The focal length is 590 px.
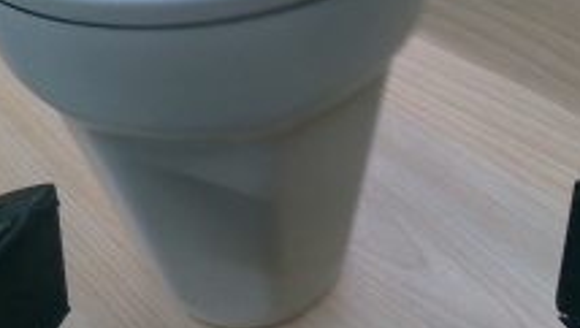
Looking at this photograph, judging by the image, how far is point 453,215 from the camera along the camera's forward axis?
8.62 inches

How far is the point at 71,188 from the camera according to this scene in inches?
8.98

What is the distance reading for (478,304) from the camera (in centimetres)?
19.8

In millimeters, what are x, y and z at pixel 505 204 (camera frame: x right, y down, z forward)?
(79, 15, 221)

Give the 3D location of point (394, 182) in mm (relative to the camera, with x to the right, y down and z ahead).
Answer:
(40, 7, 228)

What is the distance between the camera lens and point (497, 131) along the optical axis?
0.243 metres

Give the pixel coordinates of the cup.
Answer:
[229, 96]

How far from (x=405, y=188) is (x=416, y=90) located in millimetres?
52

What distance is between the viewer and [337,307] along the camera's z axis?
19.8 centimetres

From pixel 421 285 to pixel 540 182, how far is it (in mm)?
65

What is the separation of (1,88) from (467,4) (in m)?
0.224

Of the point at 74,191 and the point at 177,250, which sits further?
the point at 74,191

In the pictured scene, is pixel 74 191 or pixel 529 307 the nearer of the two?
pixel 529 307

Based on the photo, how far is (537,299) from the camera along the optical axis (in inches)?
7.84

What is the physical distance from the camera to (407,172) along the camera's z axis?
23.1 centimetres

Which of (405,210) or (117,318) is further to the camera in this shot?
(405,210)

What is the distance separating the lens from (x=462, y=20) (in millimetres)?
284

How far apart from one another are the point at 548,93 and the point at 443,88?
0.143ft
